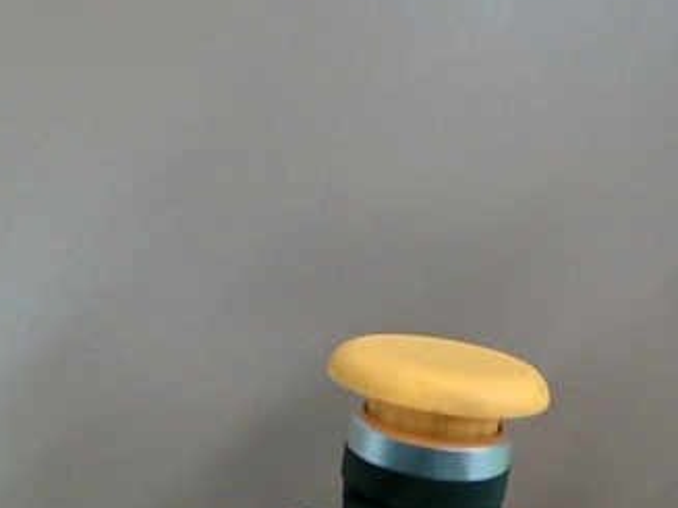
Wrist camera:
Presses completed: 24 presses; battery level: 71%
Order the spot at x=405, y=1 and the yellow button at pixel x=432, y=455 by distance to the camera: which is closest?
Looks like the yellow button at pixel x=432, y=455.
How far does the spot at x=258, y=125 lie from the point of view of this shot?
16.6 inches.
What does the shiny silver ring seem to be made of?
Metal, by its look
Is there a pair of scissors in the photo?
No, there isn't
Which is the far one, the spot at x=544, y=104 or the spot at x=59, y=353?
I'd go with the spot at x=59, y=353.
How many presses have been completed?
24 presses have been completed.
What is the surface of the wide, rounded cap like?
It looks smooth and plain, with no obvious pattern.
